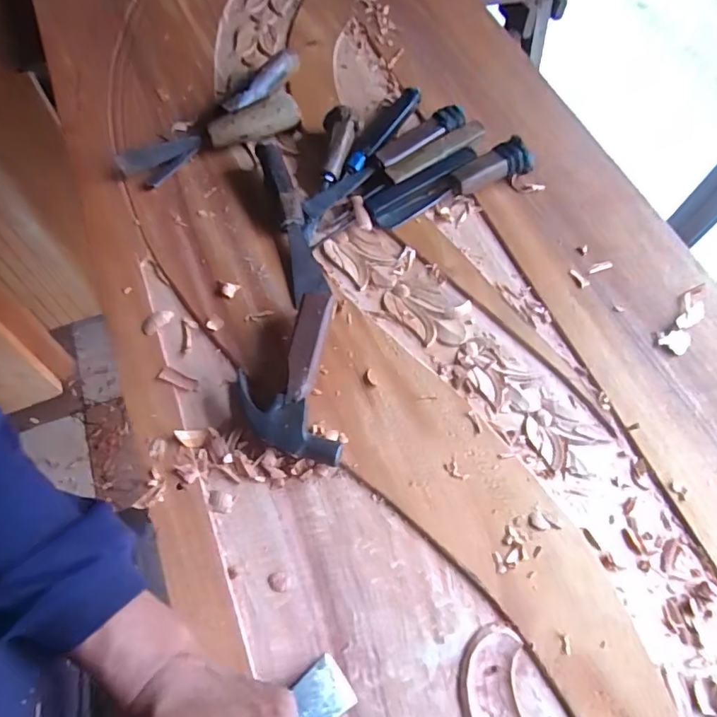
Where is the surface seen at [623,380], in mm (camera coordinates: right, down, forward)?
(249, 20, 470)

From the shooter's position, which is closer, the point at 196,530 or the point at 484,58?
the point at 196,530

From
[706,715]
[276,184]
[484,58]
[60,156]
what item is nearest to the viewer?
[706,715]

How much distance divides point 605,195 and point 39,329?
52.24 inches

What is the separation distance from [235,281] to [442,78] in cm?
41.0

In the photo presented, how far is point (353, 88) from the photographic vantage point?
0.624 metres

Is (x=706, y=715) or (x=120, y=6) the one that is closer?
(x=706, y=715)

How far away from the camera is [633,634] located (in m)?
0.383

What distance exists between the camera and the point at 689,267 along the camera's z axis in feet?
1.700

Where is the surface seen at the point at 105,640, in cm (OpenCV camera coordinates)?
(-15.2, 17.0, 30.8)

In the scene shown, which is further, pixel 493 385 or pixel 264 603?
pixel 493 385

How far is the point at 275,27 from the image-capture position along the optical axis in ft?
2.222

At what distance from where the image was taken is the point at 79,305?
1367mm

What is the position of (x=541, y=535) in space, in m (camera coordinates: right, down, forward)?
(0.149, 0.144, 0.411)

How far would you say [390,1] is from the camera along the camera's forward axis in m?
0.705

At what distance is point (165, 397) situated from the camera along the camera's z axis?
0.448 meters

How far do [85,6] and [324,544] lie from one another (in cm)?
82.8

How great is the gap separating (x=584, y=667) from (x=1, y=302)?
1.348m

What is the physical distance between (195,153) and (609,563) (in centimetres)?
57.4

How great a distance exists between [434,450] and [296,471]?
120 millimetres

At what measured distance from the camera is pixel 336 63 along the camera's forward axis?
0.648 m

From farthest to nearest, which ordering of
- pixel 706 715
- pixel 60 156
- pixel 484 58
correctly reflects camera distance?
pixel 60 156
pixel 484 58
pixel 706 715

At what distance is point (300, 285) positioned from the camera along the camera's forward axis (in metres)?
0.504
